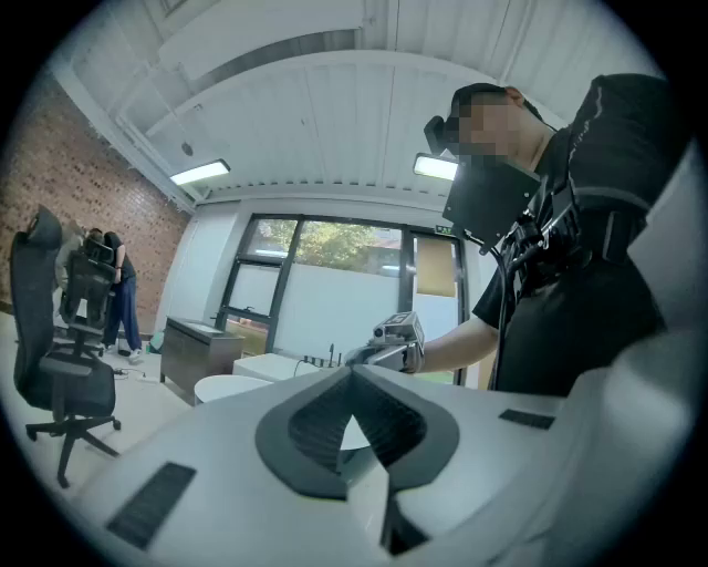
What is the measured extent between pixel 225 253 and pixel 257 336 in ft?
8.043

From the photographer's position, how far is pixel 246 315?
3.724 m

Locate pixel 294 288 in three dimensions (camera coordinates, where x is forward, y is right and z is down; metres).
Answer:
(4.019, -1.527, 0.146)

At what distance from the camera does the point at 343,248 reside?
4295 millimetres

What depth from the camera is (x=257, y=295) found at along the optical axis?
3.931 metres

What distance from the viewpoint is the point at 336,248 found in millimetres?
4297

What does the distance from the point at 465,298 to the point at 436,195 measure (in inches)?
109.97

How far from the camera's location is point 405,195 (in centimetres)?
386.4

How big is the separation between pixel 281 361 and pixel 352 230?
359.2 centimetres

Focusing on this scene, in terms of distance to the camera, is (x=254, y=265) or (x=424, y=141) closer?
(x=424, y=141)

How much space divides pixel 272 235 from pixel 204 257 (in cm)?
214.8

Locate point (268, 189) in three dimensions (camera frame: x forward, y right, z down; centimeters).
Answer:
(405.3, -248.2, -262.7)

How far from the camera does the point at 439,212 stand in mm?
3787

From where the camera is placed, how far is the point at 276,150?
300.1cm

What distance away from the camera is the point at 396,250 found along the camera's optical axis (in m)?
4.269

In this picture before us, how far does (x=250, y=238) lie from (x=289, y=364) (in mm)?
3814

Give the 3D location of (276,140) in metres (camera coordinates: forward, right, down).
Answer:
(2.757, -1.734, -3.095)

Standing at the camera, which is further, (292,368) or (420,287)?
(420,287)

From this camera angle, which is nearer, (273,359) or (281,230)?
(273,359)

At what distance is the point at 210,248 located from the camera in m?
3.855

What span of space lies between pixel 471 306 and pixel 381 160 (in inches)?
158.02
